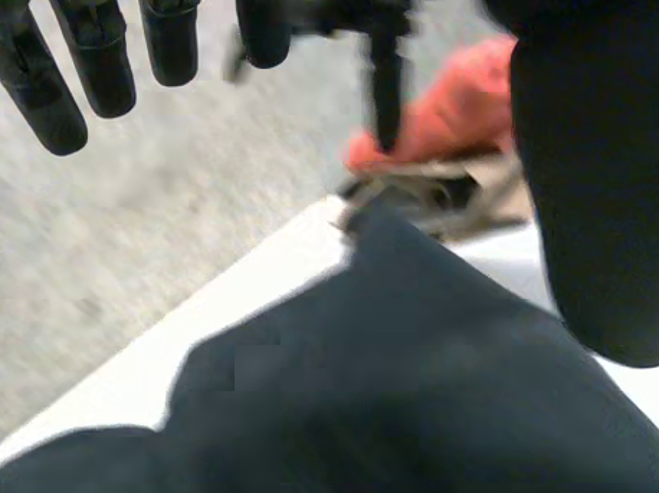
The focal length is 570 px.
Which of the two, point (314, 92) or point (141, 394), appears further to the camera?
point (314, 92)

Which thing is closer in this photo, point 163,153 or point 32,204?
point 32,204

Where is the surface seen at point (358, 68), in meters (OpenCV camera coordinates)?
(0.051, -0.318, 1.037)

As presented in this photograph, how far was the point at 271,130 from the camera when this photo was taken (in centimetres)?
88.9

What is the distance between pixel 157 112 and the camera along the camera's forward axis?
0.76 meters

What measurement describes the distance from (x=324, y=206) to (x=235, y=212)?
15.5 centimetres

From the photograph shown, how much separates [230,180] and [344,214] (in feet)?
0.90

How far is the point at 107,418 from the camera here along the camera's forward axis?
55.9cm

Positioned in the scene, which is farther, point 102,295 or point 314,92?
point 314,92

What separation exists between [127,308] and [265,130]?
0.35 meters

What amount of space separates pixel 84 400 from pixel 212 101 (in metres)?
0.45

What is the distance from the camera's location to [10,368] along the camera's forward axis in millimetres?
604

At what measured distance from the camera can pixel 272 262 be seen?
77.8 cm

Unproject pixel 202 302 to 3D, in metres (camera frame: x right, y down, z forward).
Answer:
(-0.170, 0.075, 0.741)

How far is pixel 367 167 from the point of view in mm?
584

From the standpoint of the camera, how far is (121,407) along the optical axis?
1.870ft

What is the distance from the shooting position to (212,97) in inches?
32.27
